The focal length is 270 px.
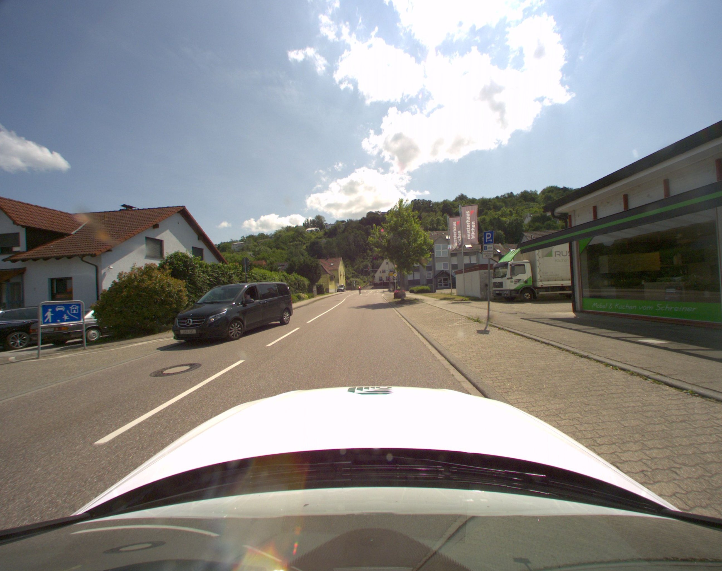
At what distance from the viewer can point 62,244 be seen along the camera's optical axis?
15.7m

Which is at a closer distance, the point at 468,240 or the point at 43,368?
the point at 43,368

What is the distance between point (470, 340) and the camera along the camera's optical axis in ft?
21.9

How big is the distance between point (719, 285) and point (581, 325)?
9.00 feet

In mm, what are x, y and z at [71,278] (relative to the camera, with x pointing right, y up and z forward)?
(-16416, 325, 15043)

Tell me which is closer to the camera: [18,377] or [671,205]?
[671,205]

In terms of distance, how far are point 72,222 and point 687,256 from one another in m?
32.4

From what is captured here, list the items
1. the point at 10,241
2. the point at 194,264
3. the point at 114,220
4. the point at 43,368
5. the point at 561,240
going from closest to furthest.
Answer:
the point at 43,368
the point at 561,240
the point at 194,264
the point at 10,241
the point at 114,220

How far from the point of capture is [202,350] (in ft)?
23.7

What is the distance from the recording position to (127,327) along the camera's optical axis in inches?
425

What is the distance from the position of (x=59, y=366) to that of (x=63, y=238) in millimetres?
15645

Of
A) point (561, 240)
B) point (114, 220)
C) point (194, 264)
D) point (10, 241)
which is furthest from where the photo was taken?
point (114, 220)

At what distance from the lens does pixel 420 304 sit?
59.0 feet

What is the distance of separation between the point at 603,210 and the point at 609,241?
5.08 feet

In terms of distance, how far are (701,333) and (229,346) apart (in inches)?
440

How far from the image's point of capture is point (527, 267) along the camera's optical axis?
16.6m

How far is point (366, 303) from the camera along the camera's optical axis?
22.1 m

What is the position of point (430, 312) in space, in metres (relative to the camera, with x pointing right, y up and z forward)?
(3.10, -1.36, 13.00)

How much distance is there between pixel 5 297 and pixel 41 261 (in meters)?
3.50

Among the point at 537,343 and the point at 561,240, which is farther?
the point at 561,240

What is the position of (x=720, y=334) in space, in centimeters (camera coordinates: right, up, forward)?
(735, -104, 561)

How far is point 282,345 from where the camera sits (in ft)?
23.4

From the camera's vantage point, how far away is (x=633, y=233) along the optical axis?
8.29 metres
